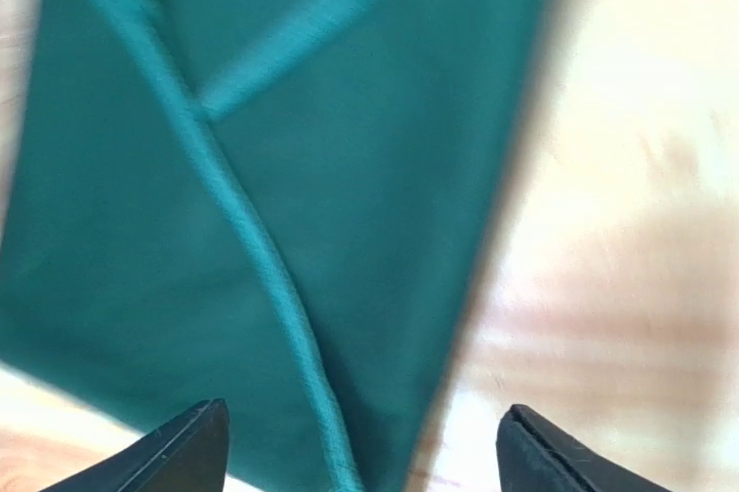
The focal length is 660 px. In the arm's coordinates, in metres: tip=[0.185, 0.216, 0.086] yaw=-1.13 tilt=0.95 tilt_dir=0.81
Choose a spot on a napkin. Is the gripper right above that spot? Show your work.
Napkin: pixel (238, 210)
Going straight down, the gripper lands at: (462, 394)
Offset right in the image ≈ -0.087 m
Offset up in the image ≈ 0.066 m
Image right, in the arm's axes = (cos(yaw), sin(yaw)) = (cos(-1.13), sin(-1.13)) = (0.427, -0.904)
Image up, in the arm's axes = (-sin(yaw), cos(yaw)) = (0.904, 0.427)
Move = offset right × image right + offset up × image up = -0.087 × (0.427, -0.904) + 0.066 × (0.904, 0.427) = (0.023, 0.107) m
Goal = tip + move = (0.185, 0.216) + (0.023, 0.107) = (0.208, 0.323) m
Distance to move = √(0.023² + 0.107²) = 0.109 m
Lined up (within 0.02 m)? 0.109 ≥ 0.02, so no
